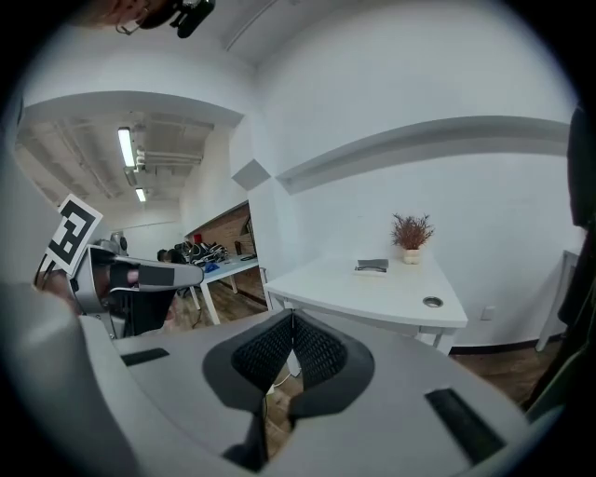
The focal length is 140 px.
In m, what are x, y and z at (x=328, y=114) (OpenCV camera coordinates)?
(0.210, -0.827, 0.738)

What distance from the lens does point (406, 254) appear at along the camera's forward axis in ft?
2.150

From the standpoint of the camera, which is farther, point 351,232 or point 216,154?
point 216,154

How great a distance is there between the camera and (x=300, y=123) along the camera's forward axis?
878mm

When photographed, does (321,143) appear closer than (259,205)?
Yes

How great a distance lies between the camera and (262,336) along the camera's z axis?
7.3cm

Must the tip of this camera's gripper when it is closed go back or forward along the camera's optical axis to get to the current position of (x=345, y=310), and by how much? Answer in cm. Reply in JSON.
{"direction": "forward", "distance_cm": 32.2}

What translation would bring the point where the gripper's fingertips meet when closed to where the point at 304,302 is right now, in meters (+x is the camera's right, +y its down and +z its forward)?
(0.042, 0.207, 0.441)

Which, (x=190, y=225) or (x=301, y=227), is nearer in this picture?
(x=301, y=227)

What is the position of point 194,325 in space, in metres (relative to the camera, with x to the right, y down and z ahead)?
(-1.328, 1.124, 1.416)

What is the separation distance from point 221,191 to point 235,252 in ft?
3.188

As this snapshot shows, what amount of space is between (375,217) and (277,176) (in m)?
0.825

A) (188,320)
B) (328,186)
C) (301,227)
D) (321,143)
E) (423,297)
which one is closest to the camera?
(423,297)

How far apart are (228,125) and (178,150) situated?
2304 mm

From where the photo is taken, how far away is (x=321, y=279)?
2.288 feet

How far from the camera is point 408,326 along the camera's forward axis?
0.299 m

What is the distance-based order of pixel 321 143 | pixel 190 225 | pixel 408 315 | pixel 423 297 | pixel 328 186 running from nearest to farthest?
pixel 408 315 < pixel 423 297 < pixel 321 143 < pixel 328 186 < pixel 190 225

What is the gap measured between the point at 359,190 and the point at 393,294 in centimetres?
70.3

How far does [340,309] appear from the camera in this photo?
0.440 metres

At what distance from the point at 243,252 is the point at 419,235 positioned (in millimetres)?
1997

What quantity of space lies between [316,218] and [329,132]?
2.084ft

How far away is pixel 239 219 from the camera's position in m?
1.957

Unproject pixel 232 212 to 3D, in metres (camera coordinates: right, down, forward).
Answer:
(-1.003, -0.410, 2.068)

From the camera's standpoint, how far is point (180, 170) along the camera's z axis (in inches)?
115.11

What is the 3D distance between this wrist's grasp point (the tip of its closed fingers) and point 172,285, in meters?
0.128

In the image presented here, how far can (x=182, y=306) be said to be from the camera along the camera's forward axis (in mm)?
1946

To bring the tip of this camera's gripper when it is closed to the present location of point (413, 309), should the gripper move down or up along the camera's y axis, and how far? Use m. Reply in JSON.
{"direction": "down", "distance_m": 0.154}
